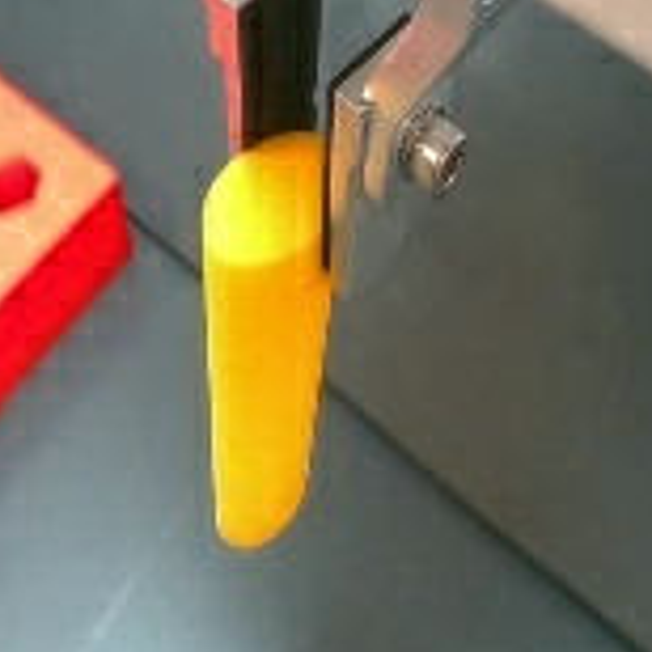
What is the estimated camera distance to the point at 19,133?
14.58 inches

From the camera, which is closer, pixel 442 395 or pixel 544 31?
pixel 544 31

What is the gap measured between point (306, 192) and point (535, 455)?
211 millimetres

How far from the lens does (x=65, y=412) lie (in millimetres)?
346

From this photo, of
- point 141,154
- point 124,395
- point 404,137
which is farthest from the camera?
point 141,154

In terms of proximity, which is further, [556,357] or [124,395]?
[124,395]

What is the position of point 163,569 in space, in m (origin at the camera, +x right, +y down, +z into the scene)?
(-0.078, 0.088, 0.311)

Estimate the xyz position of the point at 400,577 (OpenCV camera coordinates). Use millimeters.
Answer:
(35, 90, 317)

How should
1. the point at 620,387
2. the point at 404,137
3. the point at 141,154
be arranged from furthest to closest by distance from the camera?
the point at 141,154, the point at 620,387, the point at 404,137

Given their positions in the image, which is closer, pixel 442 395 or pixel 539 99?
pixel 539 99

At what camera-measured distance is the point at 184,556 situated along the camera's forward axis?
315 millimetres

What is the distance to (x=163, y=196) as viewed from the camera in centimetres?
39.4

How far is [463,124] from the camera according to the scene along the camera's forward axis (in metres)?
0.318

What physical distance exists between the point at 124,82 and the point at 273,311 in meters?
0.296

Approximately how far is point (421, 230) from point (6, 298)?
0.209 m

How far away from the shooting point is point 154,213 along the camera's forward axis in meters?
0.398

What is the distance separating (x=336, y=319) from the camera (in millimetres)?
352

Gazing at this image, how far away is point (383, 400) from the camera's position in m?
0.345

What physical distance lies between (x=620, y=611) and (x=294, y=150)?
245 millimetres

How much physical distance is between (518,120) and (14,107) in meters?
0.282

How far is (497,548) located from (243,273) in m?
0.231

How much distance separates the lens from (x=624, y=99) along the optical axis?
28.9cm

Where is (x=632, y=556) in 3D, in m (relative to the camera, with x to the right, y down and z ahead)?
(0.136, 0.077, 0.300)
